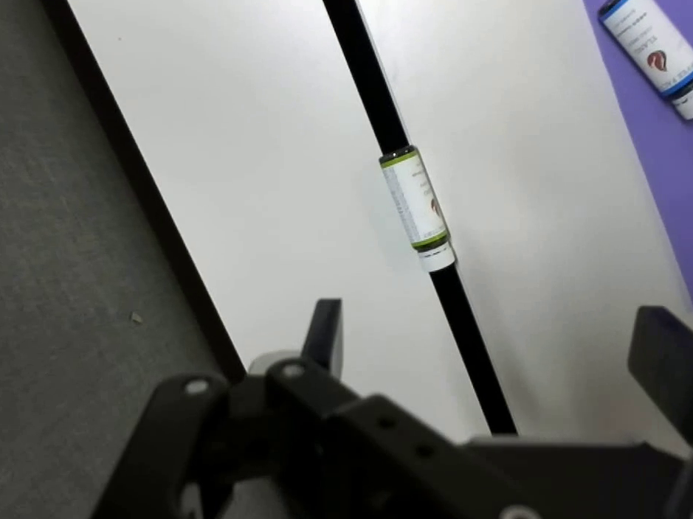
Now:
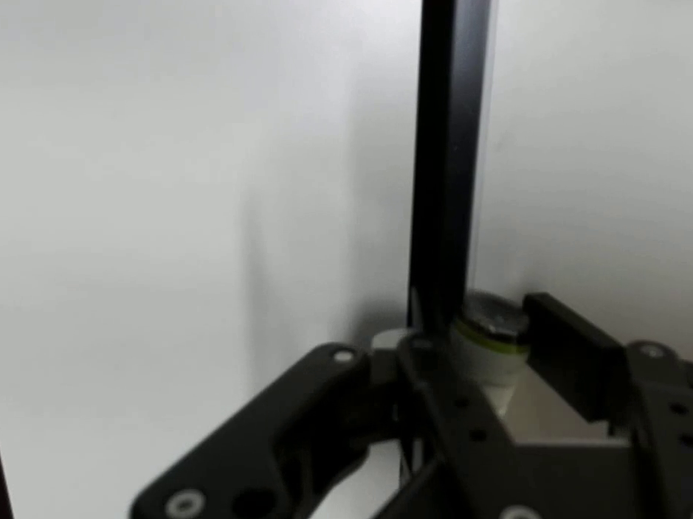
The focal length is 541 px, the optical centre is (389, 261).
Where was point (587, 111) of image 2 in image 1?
[428, 43]
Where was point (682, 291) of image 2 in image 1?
[510, 101]
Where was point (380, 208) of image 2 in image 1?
[362, 128]
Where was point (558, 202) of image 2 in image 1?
[436, 87]
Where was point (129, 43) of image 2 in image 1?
[230, 106]
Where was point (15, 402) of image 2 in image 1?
[235, 311]
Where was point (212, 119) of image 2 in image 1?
[276, 122]
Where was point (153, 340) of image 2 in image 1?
[288, 244]
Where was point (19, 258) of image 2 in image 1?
[214, 231]
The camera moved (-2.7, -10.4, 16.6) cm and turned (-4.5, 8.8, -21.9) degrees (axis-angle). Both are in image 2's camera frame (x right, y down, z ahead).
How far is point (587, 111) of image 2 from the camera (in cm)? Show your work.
Same point in image 1: (428, 43)
Lens distortion: small
Without the rotation = (428, 43) rotated by (4.5, -8.8, 21.9) degrees = (435, 11)
Parallax in x = 435 - 587 = -152 px
Pixels from centre = 435 - 389 = 46 px
Depth = (focal length × move right - pixels from centre × move ahead) / parallax = (541 × (-2.7) - 46 × 16.6) / (-152) = (-1460.7 - 763.6) / (-152) = -2224.3 / (-152) = 14.6 cm
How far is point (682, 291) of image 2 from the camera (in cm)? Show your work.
Same point in image 1: (510, 101)
Lens distortion: small
Without the rotation = (510, 101) rotated by (4.5, -8.8, 21.9) degrees = (487, 102)
Parallax in x = 487 - 682 = -195 px
Pixels from centre = 487 - 389 = 98 px
Depth = (focal length × move right - pixels from centre × move ahead) / parallax = (541 × (-2.7) - 98 × 16.6) / (-195) = (-1460.7 - 1626.8) / (-195) = -3087.5 / (-195) = 15.8 cm
